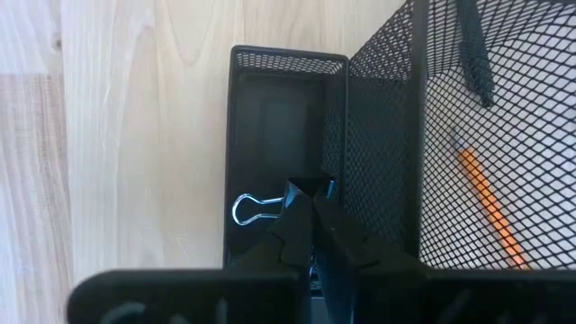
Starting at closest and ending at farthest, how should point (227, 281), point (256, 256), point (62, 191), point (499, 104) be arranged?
point (227, 281) < point (256, 256) < point (62, 191) < point (499, 104)

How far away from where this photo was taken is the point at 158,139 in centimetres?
16.0

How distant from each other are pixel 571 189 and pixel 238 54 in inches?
8.55

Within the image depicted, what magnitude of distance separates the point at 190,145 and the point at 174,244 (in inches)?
2.19

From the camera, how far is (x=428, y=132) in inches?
7.08

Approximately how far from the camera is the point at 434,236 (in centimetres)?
18.1

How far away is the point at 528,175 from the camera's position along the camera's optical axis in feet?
0.617

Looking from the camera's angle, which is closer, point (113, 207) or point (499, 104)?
point (113, 207)

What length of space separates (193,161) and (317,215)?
0.318ft

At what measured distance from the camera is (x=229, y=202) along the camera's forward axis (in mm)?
162

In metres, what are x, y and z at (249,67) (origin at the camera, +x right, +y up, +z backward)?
(-0.020, 0.052, -0.160)

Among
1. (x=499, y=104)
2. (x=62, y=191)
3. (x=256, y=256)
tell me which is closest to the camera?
(x=256, y=256)

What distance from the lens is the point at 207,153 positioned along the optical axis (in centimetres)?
16.3

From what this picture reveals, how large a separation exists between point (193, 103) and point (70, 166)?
2.86 inches

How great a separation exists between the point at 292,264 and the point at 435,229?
0.153 metres

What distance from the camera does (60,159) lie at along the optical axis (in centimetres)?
15.4

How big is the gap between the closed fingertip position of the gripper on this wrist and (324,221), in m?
0.027

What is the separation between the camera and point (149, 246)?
0.160m

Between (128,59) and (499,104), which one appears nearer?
(128,59)

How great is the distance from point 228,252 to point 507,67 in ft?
0.677

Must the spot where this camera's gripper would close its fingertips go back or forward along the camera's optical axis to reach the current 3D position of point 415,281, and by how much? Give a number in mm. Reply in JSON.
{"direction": "back", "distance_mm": 74}

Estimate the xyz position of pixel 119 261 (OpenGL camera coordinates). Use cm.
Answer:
(-9.1, -5.4, -15.9)

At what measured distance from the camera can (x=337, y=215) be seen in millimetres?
85

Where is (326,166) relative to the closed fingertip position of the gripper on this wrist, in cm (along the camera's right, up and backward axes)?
(1.2, 1.6, -5.8)

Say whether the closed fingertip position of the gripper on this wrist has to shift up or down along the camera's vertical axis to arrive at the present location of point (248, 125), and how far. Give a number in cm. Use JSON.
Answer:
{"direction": "up", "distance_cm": 3.9}

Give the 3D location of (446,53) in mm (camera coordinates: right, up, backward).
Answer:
(98, 67, -179)

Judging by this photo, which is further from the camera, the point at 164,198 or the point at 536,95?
the point at 536,95
